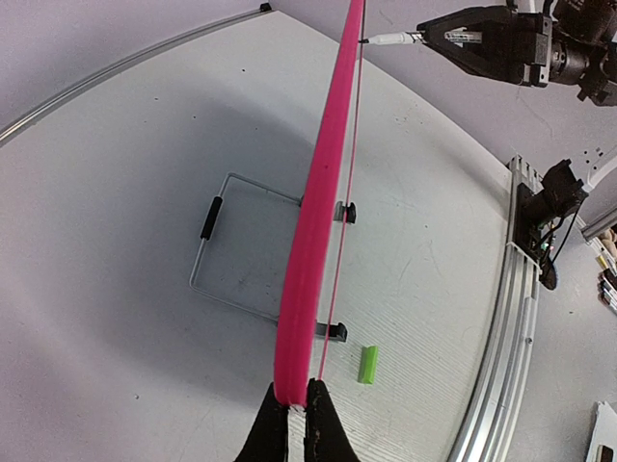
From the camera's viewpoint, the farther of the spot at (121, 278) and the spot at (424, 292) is the spot at (424, 292).
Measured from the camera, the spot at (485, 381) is 356 millimeters away.
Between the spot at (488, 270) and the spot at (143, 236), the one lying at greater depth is the spot at (488, 270).
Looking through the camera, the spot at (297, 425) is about 281 millimeters away.
